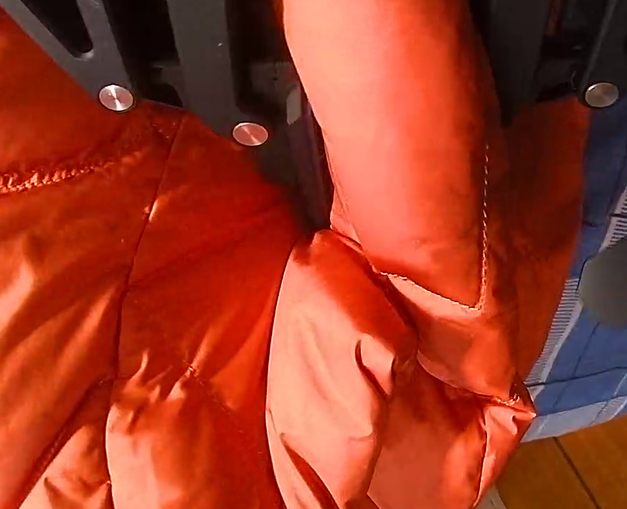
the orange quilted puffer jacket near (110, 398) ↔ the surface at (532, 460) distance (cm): 142
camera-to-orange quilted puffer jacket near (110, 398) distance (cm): 11
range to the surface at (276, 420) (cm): 11
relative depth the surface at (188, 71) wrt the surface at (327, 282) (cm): -3
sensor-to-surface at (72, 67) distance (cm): 7
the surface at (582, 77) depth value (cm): 7
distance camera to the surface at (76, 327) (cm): 11
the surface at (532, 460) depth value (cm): 116
